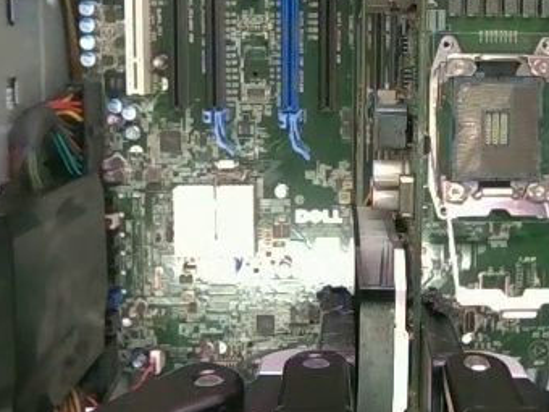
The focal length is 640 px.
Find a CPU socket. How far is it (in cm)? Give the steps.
Location: (486, 92)
Opposite edges: (494, 54), (494, 210)
Size in pixels = 210 - 54 = 156 px
Actual size ≈ 8.7 cm
Distance from the camera = focal length · actual size / size in pixels = 640 · 8.7 / 156 = 35.7 cm
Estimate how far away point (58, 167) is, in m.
0.312
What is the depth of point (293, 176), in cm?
35.7
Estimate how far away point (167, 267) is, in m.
0.359
